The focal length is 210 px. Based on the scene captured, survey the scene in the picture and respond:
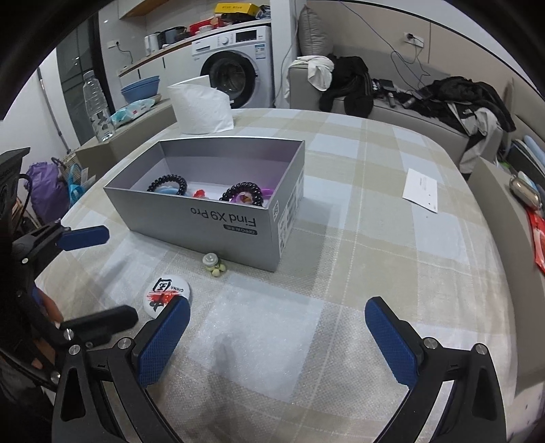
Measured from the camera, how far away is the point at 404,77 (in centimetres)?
91.2

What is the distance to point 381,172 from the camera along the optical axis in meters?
0.25

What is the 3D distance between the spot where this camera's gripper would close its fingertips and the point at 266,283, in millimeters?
27

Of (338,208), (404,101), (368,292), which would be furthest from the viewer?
(404,101)

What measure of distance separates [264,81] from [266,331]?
1.47 metres

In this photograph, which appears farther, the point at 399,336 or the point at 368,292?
the point at 368,292

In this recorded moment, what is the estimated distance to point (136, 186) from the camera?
19.6 cm

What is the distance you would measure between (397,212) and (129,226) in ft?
0.97

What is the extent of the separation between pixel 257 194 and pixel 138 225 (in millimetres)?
128

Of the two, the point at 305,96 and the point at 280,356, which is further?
the point at 305,96

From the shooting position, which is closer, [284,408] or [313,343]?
[284,408]

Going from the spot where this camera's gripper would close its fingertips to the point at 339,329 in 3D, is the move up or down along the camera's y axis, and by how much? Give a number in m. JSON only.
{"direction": "down", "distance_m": 0.025}

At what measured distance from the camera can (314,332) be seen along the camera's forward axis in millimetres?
128

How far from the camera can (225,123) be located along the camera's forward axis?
37.3 centimetres

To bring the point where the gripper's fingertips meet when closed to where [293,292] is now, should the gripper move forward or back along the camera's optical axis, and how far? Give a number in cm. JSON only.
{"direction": "forward", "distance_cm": 1.9}

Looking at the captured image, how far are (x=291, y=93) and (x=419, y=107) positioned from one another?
74.4 centimetres

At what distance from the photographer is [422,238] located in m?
0.17

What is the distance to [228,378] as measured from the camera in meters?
0.11

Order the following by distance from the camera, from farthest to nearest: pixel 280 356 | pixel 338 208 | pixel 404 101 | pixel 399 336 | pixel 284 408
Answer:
pixel 404 101 > pixel 338 208 > pixel 280 356 > pixel 284 408 > pixel 399 336

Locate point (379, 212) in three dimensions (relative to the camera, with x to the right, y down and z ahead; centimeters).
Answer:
(10.4, -2.5, 19.8)

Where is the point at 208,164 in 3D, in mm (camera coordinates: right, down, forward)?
(-79, -82, 219)

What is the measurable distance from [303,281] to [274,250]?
0.04 metres

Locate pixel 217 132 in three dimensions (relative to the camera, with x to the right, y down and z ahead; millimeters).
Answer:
(-123, -209, 369)

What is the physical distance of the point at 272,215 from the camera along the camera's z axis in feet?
0.40

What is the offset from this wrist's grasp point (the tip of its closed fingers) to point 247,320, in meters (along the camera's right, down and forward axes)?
(-0.023, 0.021, 0.006)

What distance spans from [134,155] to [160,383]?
1.457 ft

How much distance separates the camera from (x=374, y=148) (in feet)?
0.98
